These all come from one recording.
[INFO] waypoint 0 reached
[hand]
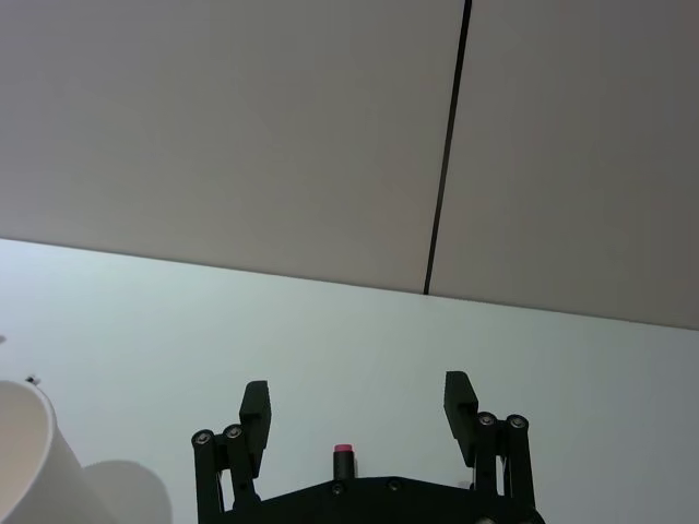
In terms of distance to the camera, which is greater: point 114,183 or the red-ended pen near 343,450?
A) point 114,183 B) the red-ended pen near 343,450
A)
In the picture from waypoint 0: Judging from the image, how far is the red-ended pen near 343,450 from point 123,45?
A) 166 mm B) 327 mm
B)
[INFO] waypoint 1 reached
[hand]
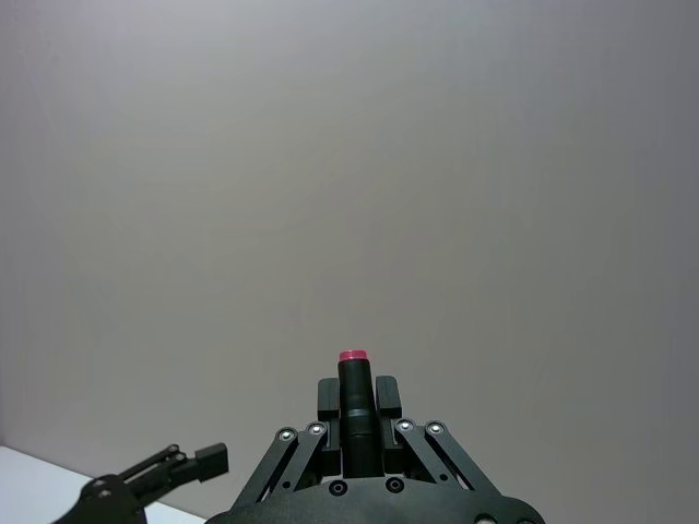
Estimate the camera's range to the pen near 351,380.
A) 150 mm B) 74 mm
A)
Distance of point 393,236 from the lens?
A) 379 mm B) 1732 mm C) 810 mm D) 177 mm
A)
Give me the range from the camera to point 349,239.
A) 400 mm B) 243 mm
A)
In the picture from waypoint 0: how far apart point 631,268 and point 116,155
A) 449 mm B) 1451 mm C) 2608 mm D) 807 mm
A)
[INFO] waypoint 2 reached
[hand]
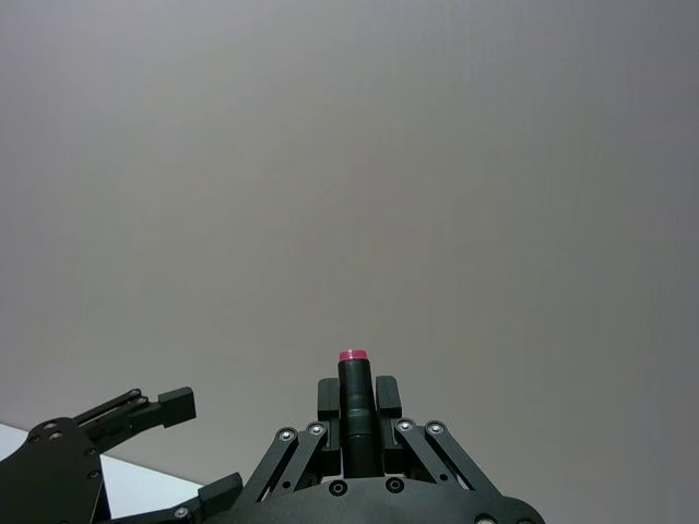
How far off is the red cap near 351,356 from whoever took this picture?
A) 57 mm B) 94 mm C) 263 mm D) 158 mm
D)
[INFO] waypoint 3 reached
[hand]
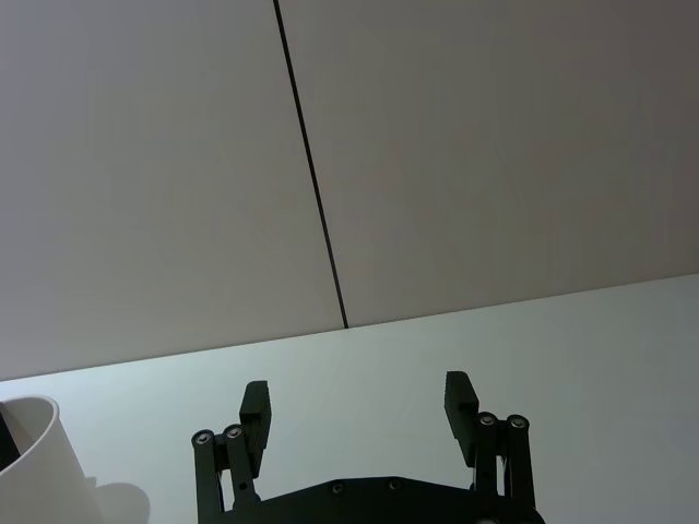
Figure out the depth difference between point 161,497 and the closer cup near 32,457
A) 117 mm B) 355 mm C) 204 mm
A)
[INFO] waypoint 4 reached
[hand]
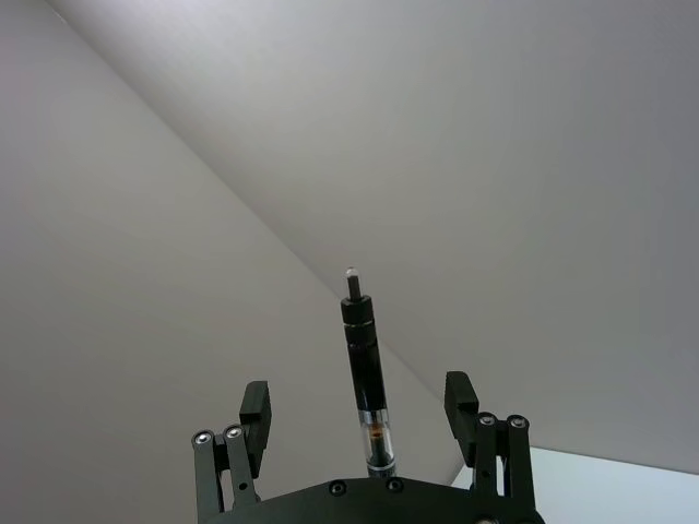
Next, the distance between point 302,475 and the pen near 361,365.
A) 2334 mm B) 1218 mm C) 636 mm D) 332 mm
C)
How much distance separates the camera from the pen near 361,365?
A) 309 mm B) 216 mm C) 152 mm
C)
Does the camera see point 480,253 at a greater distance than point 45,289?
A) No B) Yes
A)
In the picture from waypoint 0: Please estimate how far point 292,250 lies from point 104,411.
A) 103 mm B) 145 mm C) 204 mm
C)
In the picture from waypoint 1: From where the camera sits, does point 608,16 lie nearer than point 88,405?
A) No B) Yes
B)
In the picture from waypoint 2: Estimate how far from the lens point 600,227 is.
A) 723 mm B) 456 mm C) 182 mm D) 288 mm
D)
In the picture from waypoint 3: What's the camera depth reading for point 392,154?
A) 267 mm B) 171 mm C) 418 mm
C)
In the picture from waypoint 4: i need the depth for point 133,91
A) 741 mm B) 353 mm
A)
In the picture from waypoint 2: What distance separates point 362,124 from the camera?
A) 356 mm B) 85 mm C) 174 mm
A)
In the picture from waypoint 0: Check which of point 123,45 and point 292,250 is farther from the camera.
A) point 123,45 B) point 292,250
B)
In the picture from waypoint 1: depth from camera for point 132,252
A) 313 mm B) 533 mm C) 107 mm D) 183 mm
B)
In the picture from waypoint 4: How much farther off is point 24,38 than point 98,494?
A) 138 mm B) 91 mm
B)
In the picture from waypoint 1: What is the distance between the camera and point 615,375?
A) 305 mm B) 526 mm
A)
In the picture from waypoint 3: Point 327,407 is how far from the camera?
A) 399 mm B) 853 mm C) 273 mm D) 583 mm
A)
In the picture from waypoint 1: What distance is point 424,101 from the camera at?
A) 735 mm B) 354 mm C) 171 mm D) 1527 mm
B)
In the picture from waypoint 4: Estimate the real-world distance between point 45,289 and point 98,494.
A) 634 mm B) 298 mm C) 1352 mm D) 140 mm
B)
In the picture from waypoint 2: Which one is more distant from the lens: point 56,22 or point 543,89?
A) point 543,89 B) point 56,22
B)
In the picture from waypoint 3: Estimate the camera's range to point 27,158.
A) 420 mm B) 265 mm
A)
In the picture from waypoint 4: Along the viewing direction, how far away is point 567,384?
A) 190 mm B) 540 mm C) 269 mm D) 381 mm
B)
